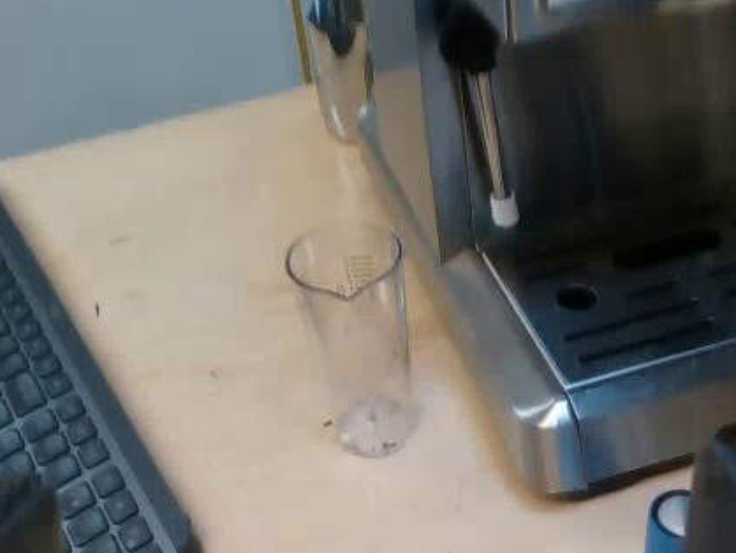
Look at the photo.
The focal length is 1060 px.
**From where the camera is, is the steam wand located at (490, 147) the more distant one compared to the pale wooden table located at (212, 182)?**
No.

**Of the spot at (53, 106) and the spot at (523, 494), which has the smaller depth?**
The spot at (523, 494).

**Give me the direct distance from the steam wand located at (490, 147) to the spot at (60, 416).**
Around 10.2 in.

